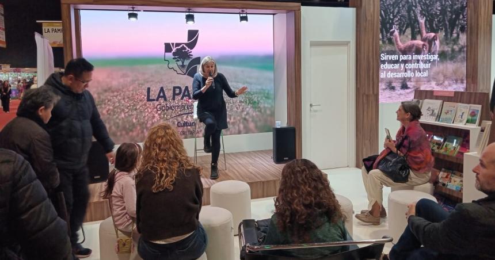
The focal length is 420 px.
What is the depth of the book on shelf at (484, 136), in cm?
368.2
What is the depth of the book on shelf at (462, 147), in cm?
421.9
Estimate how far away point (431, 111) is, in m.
4.555
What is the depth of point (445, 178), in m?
4.352
